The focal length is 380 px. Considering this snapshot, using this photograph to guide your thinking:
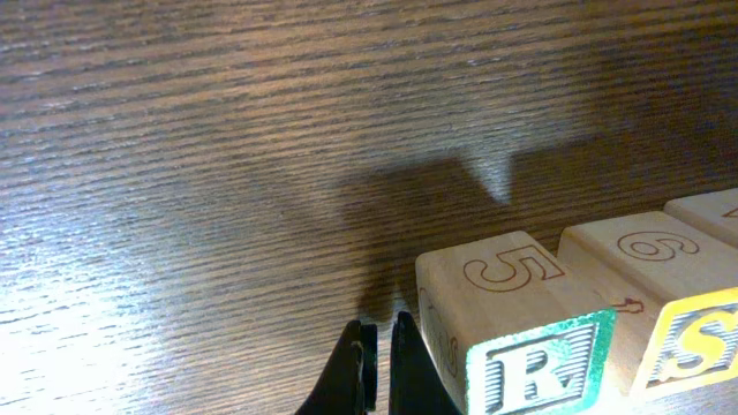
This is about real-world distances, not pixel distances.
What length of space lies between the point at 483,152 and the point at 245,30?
0.179 feet

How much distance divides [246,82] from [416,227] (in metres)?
0.049

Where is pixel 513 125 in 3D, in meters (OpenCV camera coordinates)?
(0.032, -0.019, 0.083)

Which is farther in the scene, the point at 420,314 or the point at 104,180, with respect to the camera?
the point at 420,314

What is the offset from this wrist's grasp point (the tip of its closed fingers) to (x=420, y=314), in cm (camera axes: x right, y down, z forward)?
(1.4, -0.6, 0.1)

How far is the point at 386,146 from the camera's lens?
0.080m

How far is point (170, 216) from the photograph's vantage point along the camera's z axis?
0.254 ft

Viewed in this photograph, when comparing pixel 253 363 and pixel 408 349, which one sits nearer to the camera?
pixel 408 349

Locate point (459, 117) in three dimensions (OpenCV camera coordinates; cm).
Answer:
(1.9, -2.0, 8.0)

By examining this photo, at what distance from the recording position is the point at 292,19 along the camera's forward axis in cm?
6.6

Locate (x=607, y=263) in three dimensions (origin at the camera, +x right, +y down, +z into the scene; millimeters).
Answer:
(54, 12, 84)

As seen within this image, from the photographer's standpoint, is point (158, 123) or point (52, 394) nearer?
point (158, 123)

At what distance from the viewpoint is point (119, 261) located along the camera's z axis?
0.079m

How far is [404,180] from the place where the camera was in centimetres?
8.4

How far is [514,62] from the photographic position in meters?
0.077

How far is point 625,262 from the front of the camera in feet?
0.267

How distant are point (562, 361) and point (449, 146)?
4.9cm

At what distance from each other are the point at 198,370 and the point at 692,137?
13.9 centimetres

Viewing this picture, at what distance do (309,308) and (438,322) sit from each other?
33 mm

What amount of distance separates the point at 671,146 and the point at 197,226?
0.379 ft

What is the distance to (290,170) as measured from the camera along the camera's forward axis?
0.078 m

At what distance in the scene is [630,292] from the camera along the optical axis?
0.256 feet

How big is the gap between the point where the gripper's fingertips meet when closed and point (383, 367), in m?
0.018

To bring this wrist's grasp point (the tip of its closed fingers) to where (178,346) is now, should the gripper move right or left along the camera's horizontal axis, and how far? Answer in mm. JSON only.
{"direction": "left", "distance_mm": 46}
